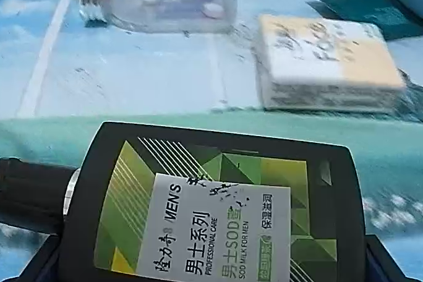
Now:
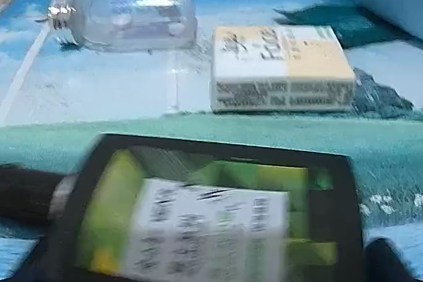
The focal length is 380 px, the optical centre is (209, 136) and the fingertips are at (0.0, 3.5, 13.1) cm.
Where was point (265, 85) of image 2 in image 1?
[320, 86]
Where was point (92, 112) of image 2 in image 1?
[134, 105]
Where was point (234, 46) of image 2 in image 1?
[287, 41]
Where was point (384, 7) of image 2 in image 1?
out of view
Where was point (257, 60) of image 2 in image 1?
[312, 59]
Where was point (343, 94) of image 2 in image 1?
[390, 99]
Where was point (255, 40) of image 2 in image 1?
[307, 36]
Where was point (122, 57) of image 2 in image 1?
[156, 39]
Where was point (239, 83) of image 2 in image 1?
[295, 83]
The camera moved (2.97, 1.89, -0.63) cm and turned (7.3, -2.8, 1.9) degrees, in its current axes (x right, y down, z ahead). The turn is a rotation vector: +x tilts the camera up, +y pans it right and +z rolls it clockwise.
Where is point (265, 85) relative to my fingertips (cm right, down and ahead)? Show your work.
In image 1: (320, 86)
Lens distortion: small
Without the rotation = (320, 86) rotated by (-7.3, 2.8, -1.9) degrees = (338, 130)
Disparity in x = 338 − 265 = 73 px
Pixels from centre = 338 − 209 = 129 px
Depth = (focal length × move right − pixels from centre × move ahead) / disparity = (380 × 2.97 − 129 × (-0.63)) / 73 = (1128.6 − (-81.27)) / 73 = 1209.87 / 73 = 16.6 cm
Right of the camera = (x − centre x) × depth / focal length = (265 − 209) × 16.6 / 380 = 2.4 cm
Down from the camera = (y − centre y) × depth / focal length = (85 − 136) × 16.6 / 380 = -2.2 cm
From the fingertips = (right, down, depth) − fingertips = (2.4, -2.2, 16.6) − (0.0, 3.5, 13.1) = (2.4, -5.7, 3.5) cm
Between the fingers? no
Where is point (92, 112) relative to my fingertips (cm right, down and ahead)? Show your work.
In image 1: (134, 105)
Lens distortion: small
Without the rotation = (134, 105) rotated by (-7.3, 2.8, -1.9) degrees = (153, 156)
Disparity in x = 153 − 92 = 61 px
Pixels from centre = 153 − 209 = -56 px
Depth = (focal length × move right − pixels from centre × move ahead) / disparity = (380 × 2.97 − (-56) × (-0.63)) / 61 = (1128.6 − 35.28) / 61 = 1093.32 / 61 = 17.9 cm
Right of the camera ≈ -5.7 cm
Down from the camera ≈ -1.2 cm
From the fingertips = (right, down, depth) − fingertips = (-5.7, -1.2, 17.9) − (0.0, 3.5, 13.1) = (-5.7, -4.7, 4.8) cm
Between the fingers? no
